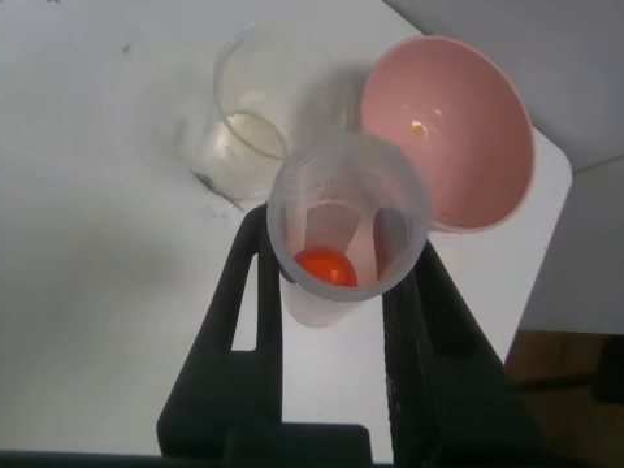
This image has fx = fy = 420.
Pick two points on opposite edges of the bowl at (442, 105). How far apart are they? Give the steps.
Actual span ≈ 14.7 cm
Edge pixels: (396, 45), (511, 212)
Apparent span = sqrt((511 - 396)^2 + (212 - 45)^2) = 203 px
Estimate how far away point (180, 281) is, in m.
0.30
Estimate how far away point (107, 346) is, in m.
0.28
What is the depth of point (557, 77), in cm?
37.6
